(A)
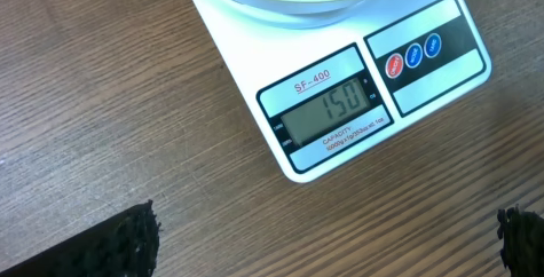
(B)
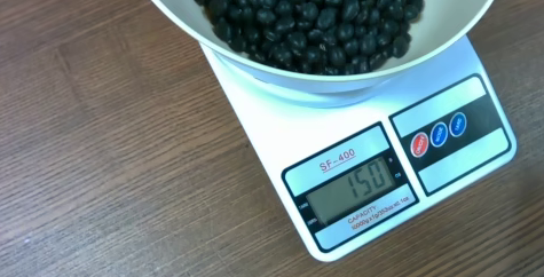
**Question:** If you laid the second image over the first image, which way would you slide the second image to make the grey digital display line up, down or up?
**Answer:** up

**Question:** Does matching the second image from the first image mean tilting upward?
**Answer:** yes

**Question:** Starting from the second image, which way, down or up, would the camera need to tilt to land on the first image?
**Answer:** down

